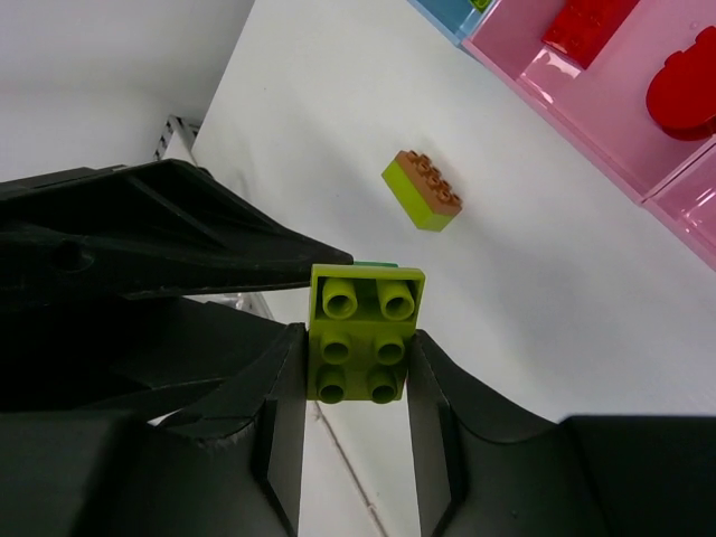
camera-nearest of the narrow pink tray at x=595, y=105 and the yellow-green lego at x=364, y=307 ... yellow-green lego
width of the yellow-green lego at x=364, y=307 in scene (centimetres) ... 3
